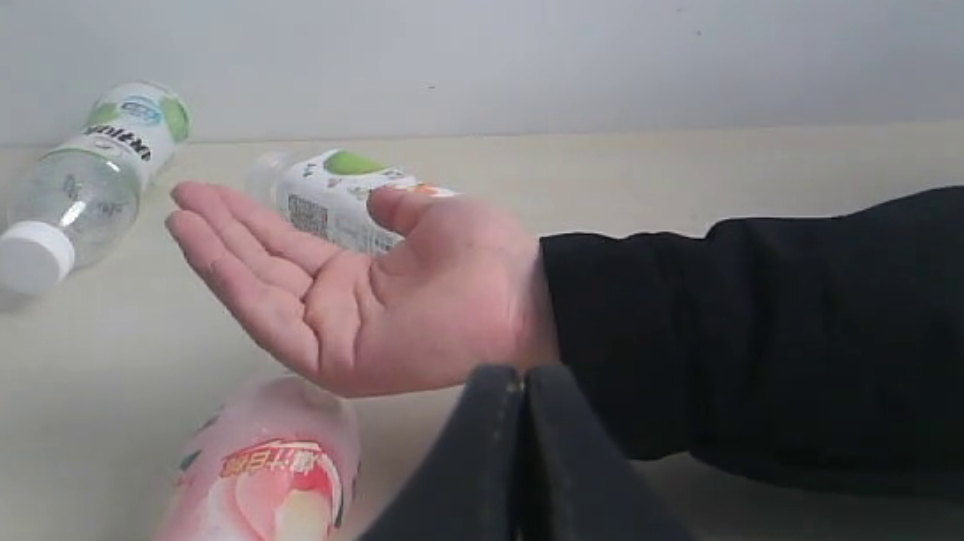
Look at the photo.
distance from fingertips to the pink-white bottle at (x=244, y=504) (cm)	21.8
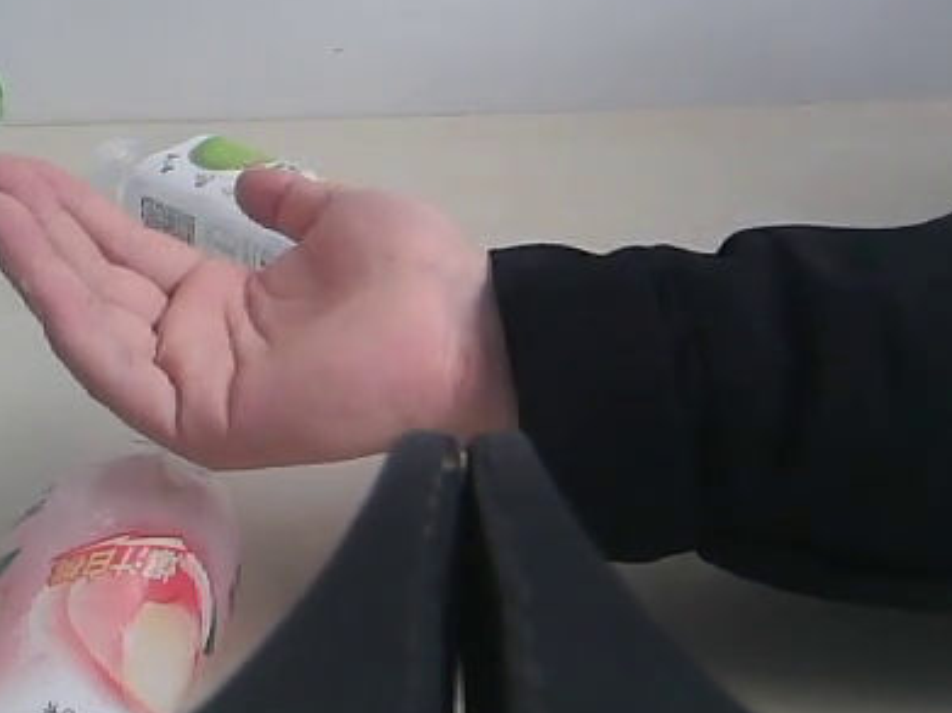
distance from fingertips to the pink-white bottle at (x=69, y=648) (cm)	21.3
